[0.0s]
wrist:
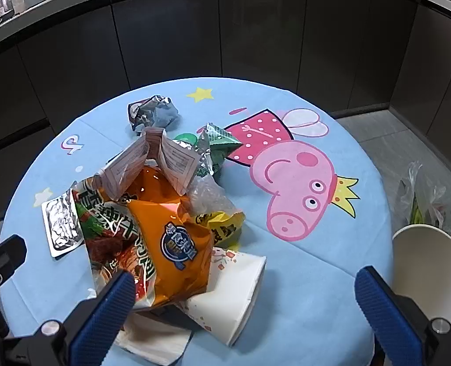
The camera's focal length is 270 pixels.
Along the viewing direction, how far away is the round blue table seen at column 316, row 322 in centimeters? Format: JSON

{"result_cm": 21.6}

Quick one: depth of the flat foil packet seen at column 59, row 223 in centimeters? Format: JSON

{"result_cm": 30.0}

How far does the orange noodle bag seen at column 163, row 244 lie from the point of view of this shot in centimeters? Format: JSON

{"result_cm": 19.6}

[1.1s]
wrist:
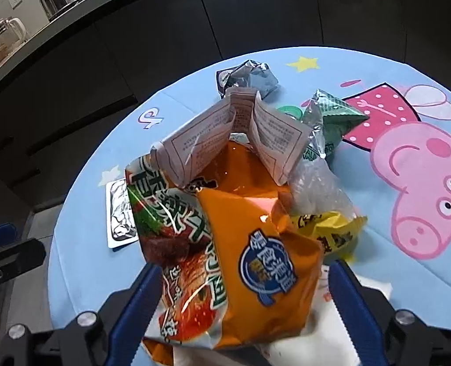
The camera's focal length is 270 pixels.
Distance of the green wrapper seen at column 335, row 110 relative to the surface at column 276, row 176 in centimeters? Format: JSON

{"result_cm": 6.9}

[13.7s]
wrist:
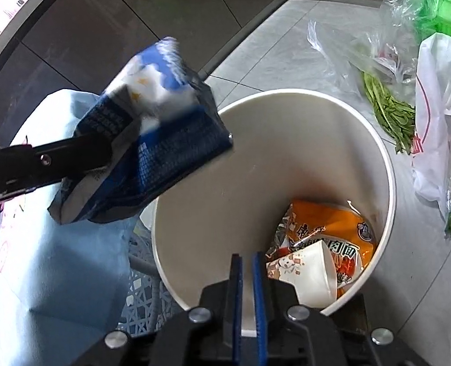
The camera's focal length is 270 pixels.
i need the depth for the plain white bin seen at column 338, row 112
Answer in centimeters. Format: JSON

{"result_cm": 19.4}

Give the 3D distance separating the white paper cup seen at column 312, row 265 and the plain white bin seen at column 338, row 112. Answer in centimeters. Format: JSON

{"result_cm": 16.3}

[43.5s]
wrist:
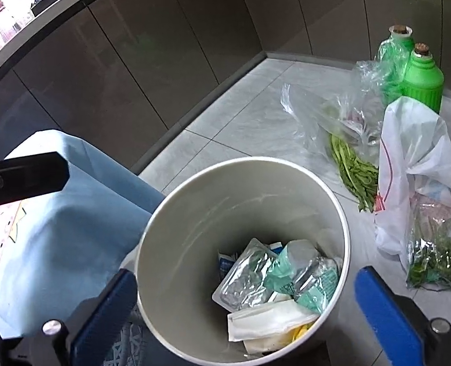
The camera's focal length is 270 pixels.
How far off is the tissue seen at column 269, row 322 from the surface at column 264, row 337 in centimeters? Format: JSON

{"result_cm": 1.9}

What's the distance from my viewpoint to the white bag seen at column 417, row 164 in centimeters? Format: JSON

{"result_cm": 53.1}

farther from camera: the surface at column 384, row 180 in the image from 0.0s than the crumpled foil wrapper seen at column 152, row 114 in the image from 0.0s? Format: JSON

{"result": true}

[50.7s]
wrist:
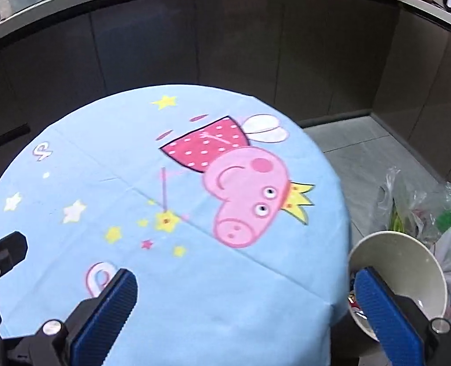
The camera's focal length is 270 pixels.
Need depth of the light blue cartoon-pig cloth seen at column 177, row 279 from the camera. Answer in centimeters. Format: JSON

{"result_cm": 25.7}

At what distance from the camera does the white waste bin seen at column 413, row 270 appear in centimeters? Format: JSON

{"result_cm": 38.5}

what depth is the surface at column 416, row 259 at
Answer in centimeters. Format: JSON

{"result_cm": 37.6}

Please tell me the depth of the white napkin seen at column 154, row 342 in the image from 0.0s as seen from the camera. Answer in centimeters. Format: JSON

{"result_cm": 21.0}

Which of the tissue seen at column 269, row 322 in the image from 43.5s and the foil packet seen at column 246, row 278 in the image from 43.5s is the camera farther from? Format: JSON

{"result": "foil packet"}

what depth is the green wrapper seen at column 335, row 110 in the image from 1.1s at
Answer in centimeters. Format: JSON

{"result_cm": 18.5}

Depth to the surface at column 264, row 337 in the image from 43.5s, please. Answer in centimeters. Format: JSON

{"result_cm": 27.6}

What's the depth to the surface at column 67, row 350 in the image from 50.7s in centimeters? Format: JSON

{"result_cm": 5.9}

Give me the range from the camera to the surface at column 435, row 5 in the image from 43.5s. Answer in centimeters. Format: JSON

{"result_cm": 53.8}

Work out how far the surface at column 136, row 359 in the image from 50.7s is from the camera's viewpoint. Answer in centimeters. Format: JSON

{"result_cm": 19.9}

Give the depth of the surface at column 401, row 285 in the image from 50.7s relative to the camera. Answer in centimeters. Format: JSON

{"result_cm": 41.9}

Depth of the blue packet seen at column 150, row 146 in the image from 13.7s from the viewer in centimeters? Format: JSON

{"result_cm": 13.3}

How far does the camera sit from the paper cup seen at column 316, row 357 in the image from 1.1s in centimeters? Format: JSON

{"result_cm": 11.1}

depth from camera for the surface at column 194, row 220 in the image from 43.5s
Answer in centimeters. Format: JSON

{"result_cm": 31.0}

